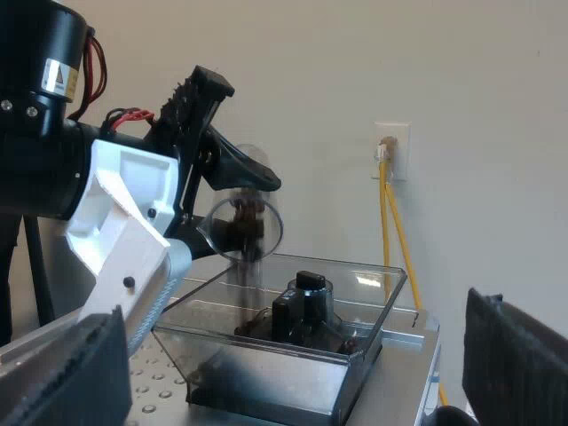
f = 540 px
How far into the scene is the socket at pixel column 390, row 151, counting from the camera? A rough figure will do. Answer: 113 centimeters
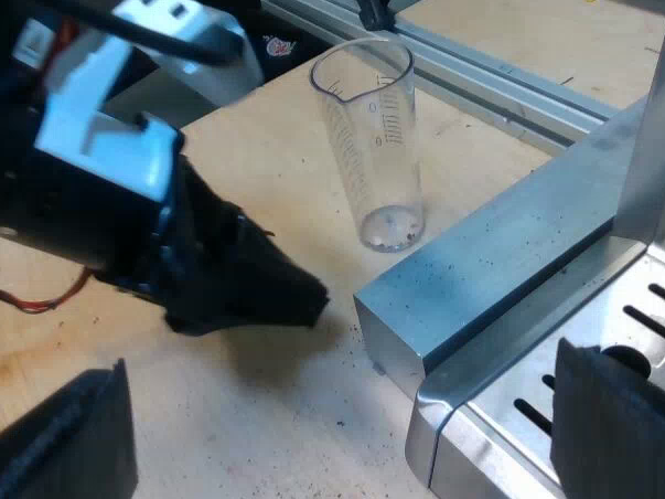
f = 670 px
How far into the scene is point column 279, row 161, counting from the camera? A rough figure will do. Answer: 48 centimeters
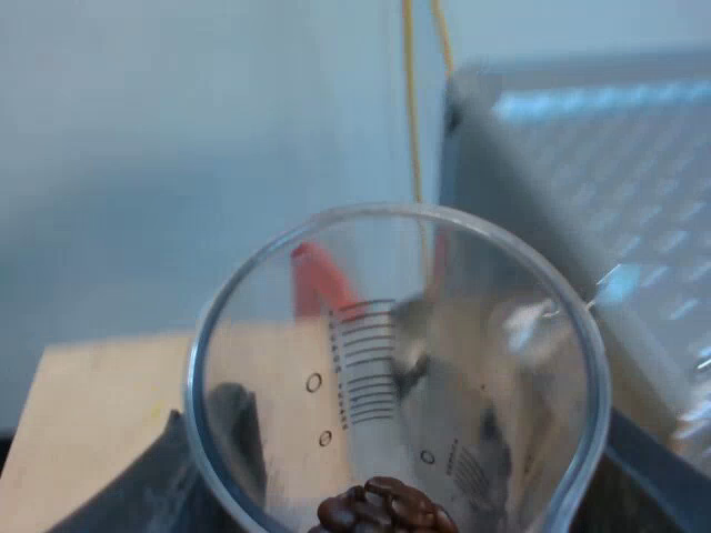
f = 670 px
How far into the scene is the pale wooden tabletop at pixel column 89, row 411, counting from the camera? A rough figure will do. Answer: 61 centimeters
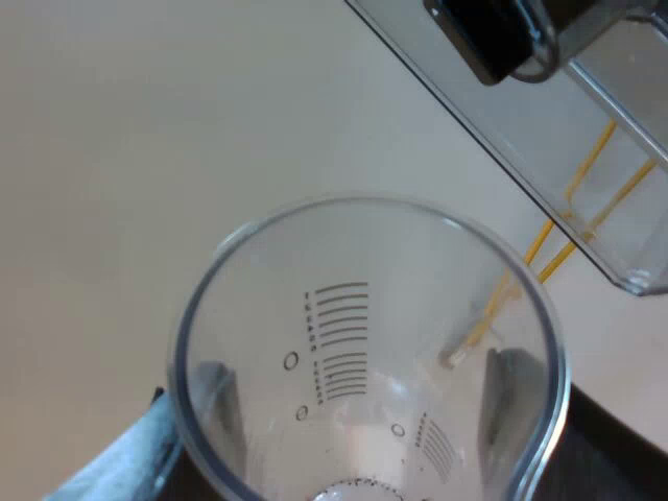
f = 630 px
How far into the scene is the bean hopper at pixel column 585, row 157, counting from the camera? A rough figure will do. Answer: 87 centimeters
